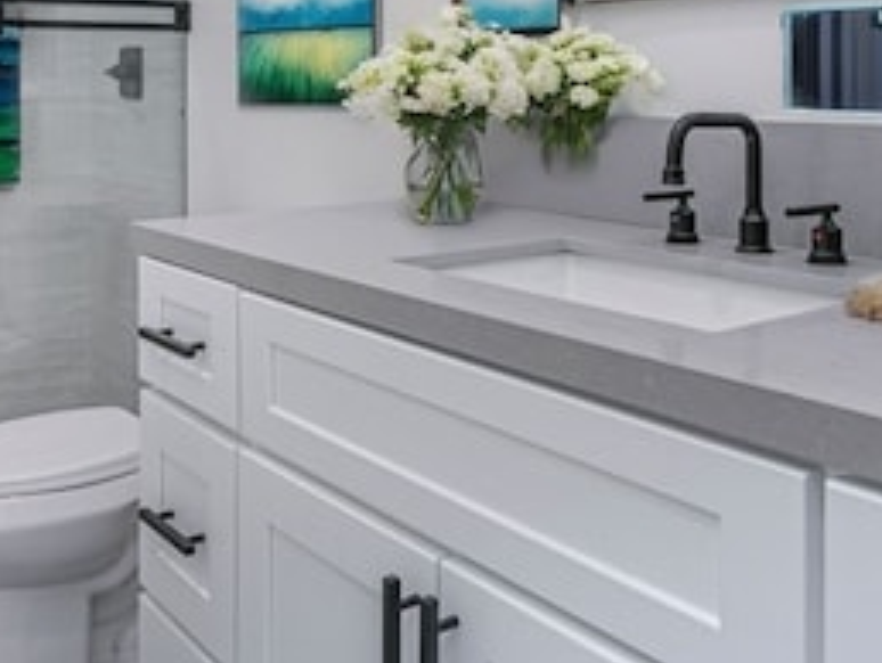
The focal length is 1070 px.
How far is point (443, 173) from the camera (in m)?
1.633
